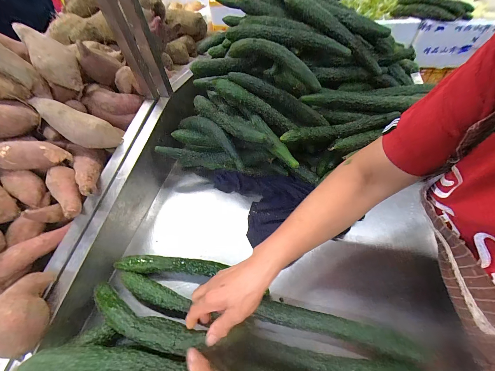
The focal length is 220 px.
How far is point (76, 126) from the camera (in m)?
0.430
